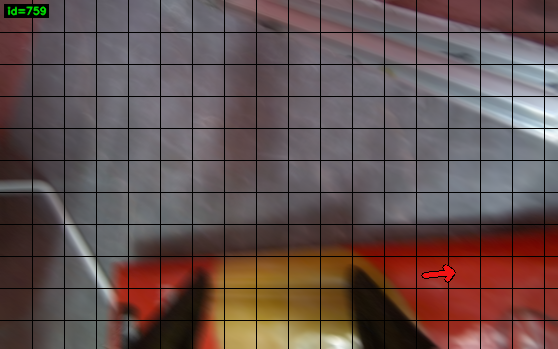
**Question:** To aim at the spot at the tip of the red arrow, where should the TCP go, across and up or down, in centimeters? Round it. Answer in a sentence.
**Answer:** You point straight at the spot at the tip of the red arrow after moving 8 cm right and 1 cm up.

